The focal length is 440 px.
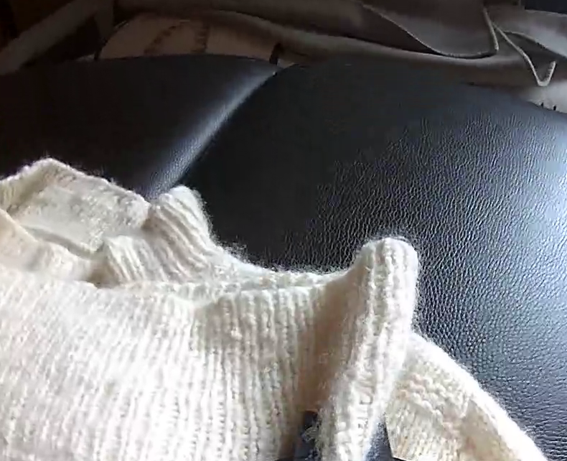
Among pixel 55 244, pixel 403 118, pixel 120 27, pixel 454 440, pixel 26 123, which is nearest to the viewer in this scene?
pixel 454 440

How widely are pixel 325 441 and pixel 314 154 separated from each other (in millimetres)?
183

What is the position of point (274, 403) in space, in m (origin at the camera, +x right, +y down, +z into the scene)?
(-0.003, 0.052, 0.127)

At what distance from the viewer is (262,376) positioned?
133 mm

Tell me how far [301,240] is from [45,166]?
6.25 inches

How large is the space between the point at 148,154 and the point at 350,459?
23.1 cm

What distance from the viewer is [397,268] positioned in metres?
0.130

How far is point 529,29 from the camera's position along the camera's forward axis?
0.491 metres

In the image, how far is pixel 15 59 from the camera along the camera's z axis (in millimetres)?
605

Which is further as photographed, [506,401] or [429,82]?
[429,82]

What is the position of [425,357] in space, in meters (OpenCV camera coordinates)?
(0.044, 0.039, 0.128)

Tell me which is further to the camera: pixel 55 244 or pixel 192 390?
pixel 55 244

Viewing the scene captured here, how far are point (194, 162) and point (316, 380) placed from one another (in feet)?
0.570

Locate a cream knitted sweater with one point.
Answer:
[1, 380]

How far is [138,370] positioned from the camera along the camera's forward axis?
13.7 centimetres

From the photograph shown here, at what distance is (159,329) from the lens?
5.94 inches

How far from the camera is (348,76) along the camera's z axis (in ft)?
1.031

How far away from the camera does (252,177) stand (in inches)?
9.73
